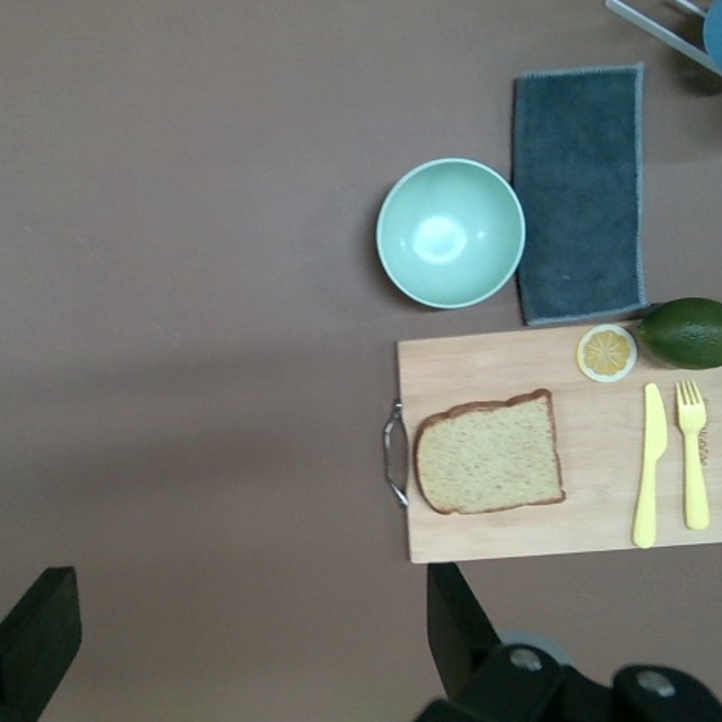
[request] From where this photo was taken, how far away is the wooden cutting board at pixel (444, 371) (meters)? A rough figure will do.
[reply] The camera is 0.59 meters from the wooden cutting board at pixel (444, 371).
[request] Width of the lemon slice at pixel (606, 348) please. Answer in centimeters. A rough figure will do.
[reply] About 6 centimeters, judging by the image.
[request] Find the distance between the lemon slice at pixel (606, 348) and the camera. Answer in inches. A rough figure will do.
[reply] Looks like 23 inches.
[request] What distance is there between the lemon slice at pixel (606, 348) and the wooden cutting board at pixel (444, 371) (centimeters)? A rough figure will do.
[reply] Approximately 16 centimeters.
